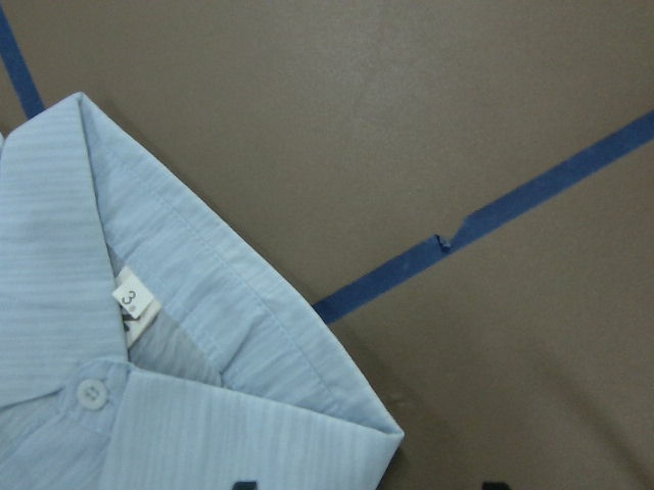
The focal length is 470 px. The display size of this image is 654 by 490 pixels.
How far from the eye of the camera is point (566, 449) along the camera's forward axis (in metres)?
0.163

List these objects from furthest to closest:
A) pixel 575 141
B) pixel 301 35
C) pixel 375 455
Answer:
pixel 301 35 > pixel 575 141 > pixel 375 455

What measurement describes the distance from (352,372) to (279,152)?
0.312ft

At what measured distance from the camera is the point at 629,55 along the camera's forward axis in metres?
0.191

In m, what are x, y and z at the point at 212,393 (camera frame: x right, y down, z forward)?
(-0.043, 0.056, 0.177)

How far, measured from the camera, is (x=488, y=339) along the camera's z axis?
6.83 inches

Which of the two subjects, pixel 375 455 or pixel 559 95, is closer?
pixel 375 455

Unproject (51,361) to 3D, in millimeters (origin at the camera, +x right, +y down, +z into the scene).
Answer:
(-112, 48, 190)

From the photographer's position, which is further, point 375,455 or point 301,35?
point 301,35

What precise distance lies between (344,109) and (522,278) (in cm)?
9.9

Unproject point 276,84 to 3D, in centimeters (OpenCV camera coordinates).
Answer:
(-2.3, -7.0, 20.9)

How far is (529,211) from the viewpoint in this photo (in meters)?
0.181

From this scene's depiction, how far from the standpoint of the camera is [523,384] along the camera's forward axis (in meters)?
0.169

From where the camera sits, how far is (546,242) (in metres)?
0.177

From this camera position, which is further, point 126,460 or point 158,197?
point 158,197

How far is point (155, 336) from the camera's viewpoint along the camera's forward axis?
0.615 ft

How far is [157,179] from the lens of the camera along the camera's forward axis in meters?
0.199

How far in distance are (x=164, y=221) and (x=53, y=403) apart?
0.276 ft

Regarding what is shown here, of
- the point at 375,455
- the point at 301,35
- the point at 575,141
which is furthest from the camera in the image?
the point at 301,35

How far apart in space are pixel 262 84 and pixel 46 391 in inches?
6.14

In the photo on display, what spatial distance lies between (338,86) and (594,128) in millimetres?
105

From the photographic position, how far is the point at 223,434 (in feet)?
0.569

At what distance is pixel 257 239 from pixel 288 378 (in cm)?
5.6
